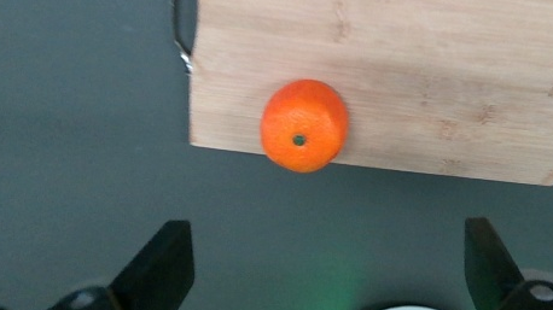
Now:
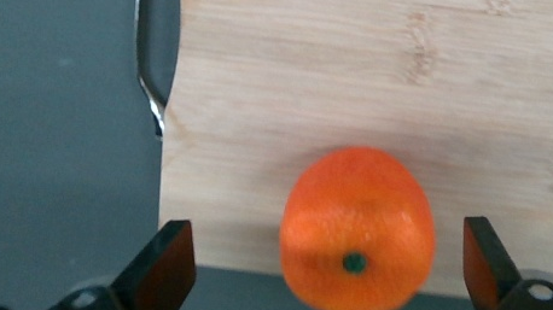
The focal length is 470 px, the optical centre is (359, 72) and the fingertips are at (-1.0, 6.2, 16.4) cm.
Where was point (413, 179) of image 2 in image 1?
[339, 97]
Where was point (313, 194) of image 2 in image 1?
[276, 105]
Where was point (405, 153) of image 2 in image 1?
[334, 83]
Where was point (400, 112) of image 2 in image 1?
[330, 59]
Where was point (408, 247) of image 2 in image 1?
[327, 132]
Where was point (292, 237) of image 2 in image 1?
[266, 128]
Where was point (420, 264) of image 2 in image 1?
[334, 141]
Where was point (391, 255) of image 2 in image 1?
[317, 136]
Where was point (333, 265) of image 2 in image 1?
[287, 141]
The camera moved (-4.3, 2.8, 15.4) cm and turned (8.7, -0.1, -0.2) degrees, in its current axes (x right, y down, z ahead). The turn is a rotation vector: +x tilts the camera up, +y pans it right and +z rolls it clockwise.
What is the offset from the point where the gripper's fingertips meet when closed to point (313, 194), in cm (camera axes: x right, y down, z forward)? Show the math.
In image 1: (276, 105)
Lens distortion: small
Without the rotation = (276, 105) rotated by (-8.7, 0.1, 0.2) degrees = (275, 178)
Parallax in x = 275 - 313 = -38 px
Pixels from centre = 275 - 359 = -84 px
Depth = (focal length * move right - pixels from centre * move ahead) / parallax = (470 * (-4.3) - (-84) * 15.4) / (-38) = (-2021 - (-1293.6)) / (-38) = -727.4 / (-38) = 19.1 cm
Right of the camera = (x - centre x) * depth / focal length = (313 - 359) * 19.1 / 470 = -1.9 cm
Down from the camera = (y - centre y) * depth / focal length = (194 - 72) * 19.1 / 470 = 5.0 cm
From the fingertips = (right, down, depth) - fingertips = (-1.9, 5.0, 19.1) - (-1.0, 6.2, 16.4) = (-0.9, -1.2, 2.7) cm
Would closing now pinch that exact spot? no
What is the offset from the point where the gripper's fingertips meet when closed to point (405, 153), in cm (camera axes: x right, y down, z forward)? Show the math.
In image 1: (334, 83)
Lens distortion: small
Without the rotation = (334, 83) rotated by (-8.7, 0.1, 0.2) degrees = (334, 155)
Parallax in x = 334 - 405 = -71 px
Pixels from centre = 334 - 359 = -25 px
Depth = (focal length * move right - pixels from centre * move ahead) / parallax = (470 * (-4.3) - (-25) * 15.4) / (-71) = (-2021 - (-385)) / (-71) = -1636 / (-71) = 23.0 cm
Right of the camera = (x - centre x) * depth / focal length = (405 - 359) * 23.0 / 470 = 2.3 cm
Down from the camera = (y - centre y) * depth / focal length = (153 - 72) * 23.0 / 470 = 4.0 cm
From the fingertips = (right, down, depth) - fingertips = (2.3, 4.0, 23.0) - (-1.0, 6.2, 16.4) = (3.3, -2.2, 6.6) cm
Would closing now pinch that exact spot? no
